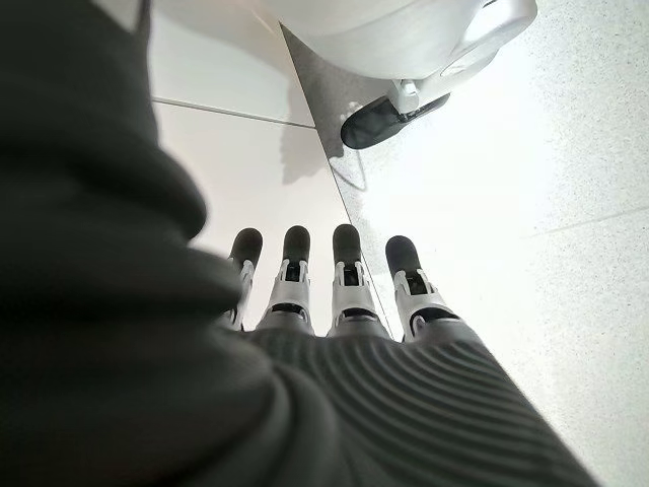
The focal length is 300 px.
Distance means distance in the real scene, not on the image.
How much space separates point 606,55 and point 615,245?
28.5cm

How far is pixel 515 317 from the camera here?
0.552 meters

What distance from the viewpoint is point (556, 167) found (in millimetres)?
474

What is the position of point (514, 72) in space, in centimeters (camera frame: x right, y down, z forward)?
(33.7, -27.1, 46.6)

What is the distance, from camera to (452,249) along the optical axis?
557 millimetres

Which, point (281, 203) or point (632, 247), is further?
point (632, 247)

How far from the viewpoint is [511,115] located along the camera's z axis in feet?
1.577

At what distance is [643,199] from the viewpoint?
1.444ft

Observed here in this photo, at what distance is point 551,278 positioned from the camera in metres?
0.516

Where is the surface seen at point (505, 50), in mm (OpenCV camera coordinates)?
(321, -304, 463)

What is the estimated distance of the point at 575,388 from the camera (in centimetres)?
54.5

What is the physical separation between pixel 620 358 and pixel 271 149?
0.681 metres

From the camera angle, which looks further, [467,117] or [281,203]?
[467,117]

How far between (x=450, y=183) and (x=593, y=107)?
21.7cm

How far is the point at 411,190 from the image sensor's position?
21.76 inches

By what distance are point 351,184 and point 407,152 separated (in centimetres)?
11.2

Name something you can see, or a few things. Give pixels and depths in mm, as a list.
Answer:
- pale floor [527,203]: 500 mm
